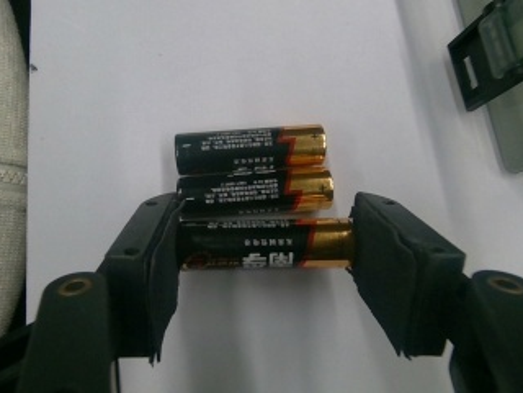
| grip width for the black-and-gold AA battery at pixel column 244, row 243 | 1.1 centimetres. |
